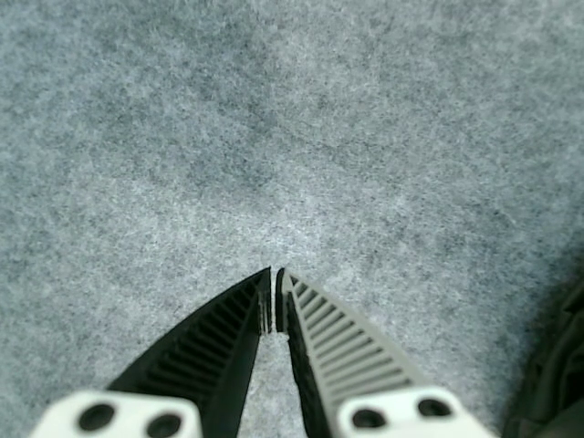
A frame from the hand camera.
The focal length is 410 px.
[request] Depth estimate for the surface at x=15, y=284, please.
A: 23.1 cm B: 15.2 cm
[reply] B
[request] What's the distance from my viewpoint to the surface at x=373, y=28?
A: 24.5 cm B: 13.7 cm
[reply] B
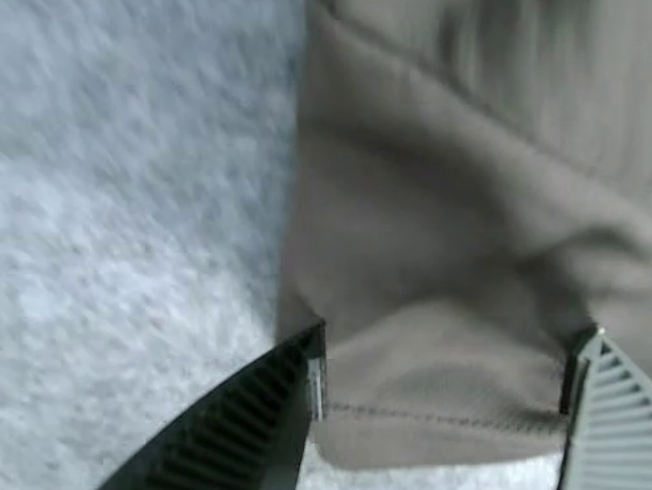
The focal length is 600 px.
[request] Depth estimate for the surface at x=644, y=446, please.
A: 2.9 cm B: 8.8 cm C: 5.0 cm
[reply] B
[request] What's the distance from my viewpoint to the surface at x=188, y=391?
A: 5.8 cm B: 9.3 cm C: 3.6 cm D: 15.0 cm
[reply] D
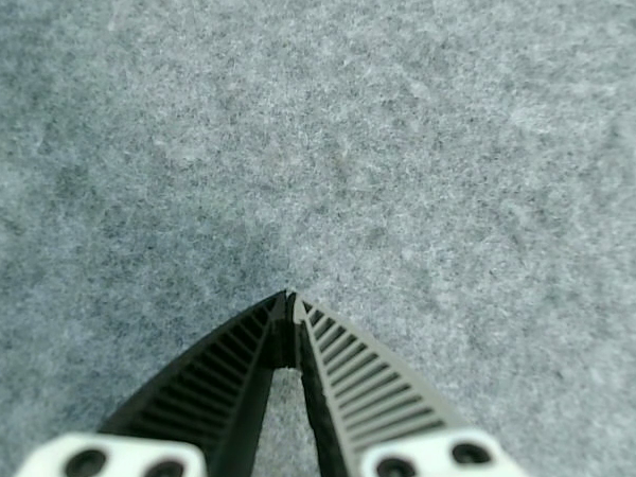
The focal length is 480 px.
[request] Depth estimate for the surface at x=7, y=138, please.
A: 22.3 cm B: 13.5 cm C: 36.8 cm D: 8.2 cm
[reply] B
[request] What's the distance from my viewpoint to the surface at x=136, y=246?
A: 13.7 cm B: 29.5 cm C: 6.4 cm D: 63.5 cm
[reply] A
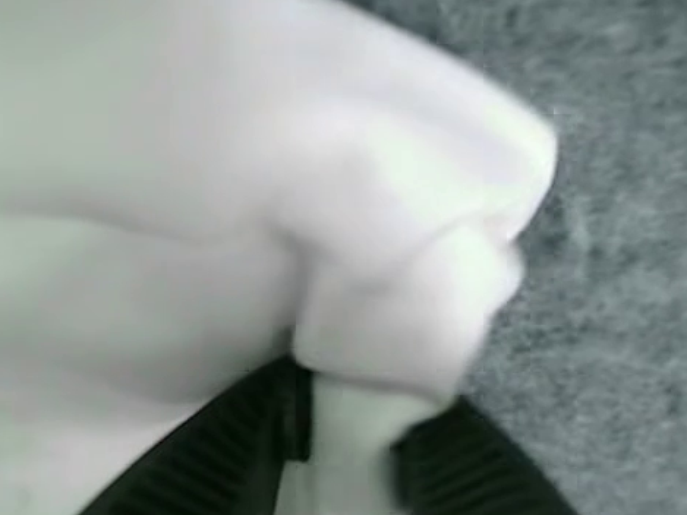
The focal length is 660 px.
[request] Depth estimate for the surface at x=182, y=119, please.
A: 12.0 cm B: 23.1 cm
[reply] A
[request] What's the distance from my viewpoint to the surface at x=422, y=262?
A: 19.0 cm B: 11.7 cm
[reply] B
